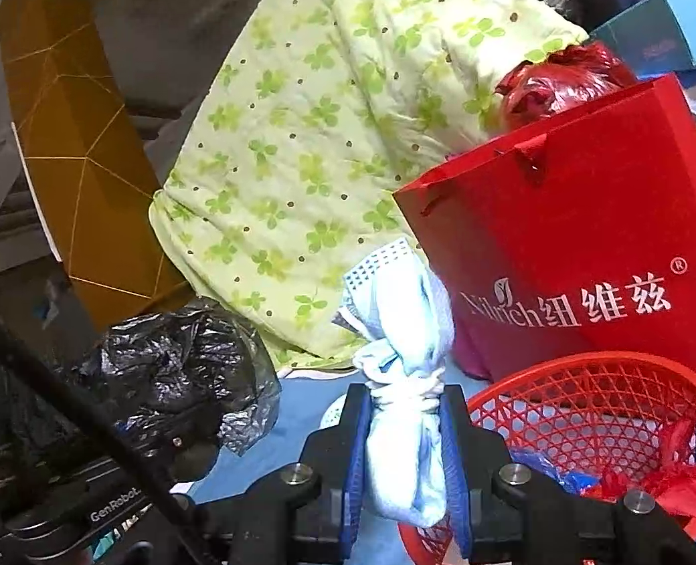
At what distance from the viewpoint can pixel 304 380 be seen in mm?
1035

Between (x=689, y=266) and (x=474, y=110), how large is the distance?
22.79 inches

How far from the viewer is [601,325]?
0.317 meters

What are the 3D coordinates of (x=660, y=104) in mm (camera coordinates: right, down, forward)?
(204, -122, 196)

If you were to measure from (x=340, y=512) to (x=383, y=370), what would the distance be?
0.055 meters

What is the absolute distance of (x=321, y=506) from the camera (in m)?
0.074

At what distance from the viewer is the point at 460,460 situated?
83 millimetres

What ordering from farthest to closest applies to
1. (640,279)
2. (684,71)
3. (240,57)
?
(240,57)
(684,71)
(640,279)

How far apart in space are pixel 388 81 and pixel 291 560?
3.294 ft

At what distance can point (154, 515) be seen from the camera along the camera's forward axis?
0.067m

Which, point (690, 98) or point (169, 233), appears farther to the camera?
point (169, 233)

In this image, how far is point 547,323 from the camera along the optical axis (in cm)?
36.4

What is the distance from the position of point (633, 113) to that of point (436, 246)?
273mm

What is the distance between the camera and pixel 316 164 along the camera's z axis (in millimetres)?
1254

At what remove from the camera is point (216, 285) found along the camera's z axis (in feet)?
4.361

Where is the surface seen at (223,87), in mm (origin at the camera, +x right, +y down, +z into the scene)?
(-460, -686, 1303)

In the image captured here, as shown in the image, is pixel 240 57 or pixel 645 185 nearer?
pixel 645 185

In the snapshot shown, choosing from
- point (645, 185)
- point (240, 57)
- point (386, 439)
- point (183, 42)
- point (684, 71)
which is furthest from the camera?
point (183, 42)

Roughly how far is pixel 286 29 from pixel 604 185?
1294 millimetres

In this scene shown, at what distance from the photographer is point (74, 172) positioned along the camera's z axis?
1.237m

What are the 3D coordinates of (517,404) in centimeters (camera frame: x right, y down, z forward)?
(15.7, 11.5, 35.1)

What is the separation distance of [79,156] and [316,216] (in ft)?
3.054

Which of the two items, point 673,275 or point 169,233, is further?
point 169,233
